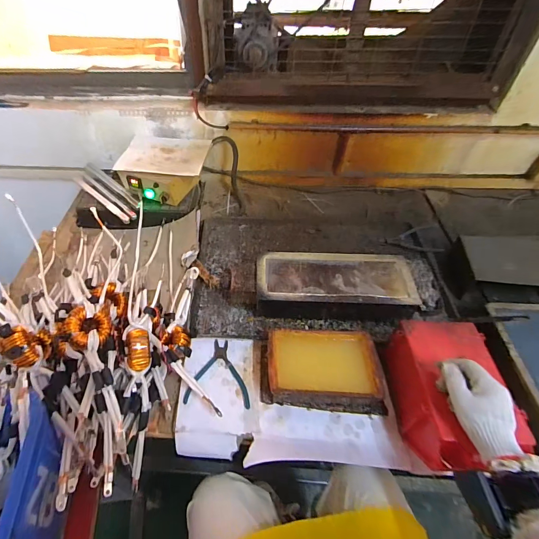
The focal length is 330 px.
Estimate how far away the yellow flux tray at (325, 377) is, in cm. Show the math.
Edge pixels: (261, 371), (383, 375)
Real span across the line of sight: about 23.8 cm
Span in pixels = sqrt((383 - 261)^2 + (375 - 371)^2) = 122 px
Depth = focal length * real span / span in pixels = 330 * 23.8 / 122 = 64.4 cm
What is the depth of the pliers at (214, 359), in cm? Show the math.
Edge pixels: (215, 339), (249, 409)
Real span across the line of sight: about 15.7 cm
Span in pixels = sqrt((249 - 215)^2 + (409 - 339)^2) = 78 px
Depth = focal length * real span / span in pixels = 330 * 15.7 / 78 = 66.4 cm
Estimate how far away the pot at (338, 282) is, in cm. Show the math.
Edge pixels: (255, 284), (417, 288)
Real span across the line of sight: about 36.8 cm
Span in pixels = sqrt((417 - 255)^2 + (288 - 284)^2) = 162 px
Depth = focal length * real span / span in pixels = 330 * 36.8 / 162 = 75.0 cm
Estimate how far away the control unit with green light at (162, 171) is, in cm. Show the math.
Edge pixels: (113, 166), (203, 166)
Real span across the line of sight: about 27.4 cm
Span in pixels = 203 - 113 = 90 px
Depth = focal length * real span / span in pixels = 330 * 27.4 / 90 = 100.5 cm
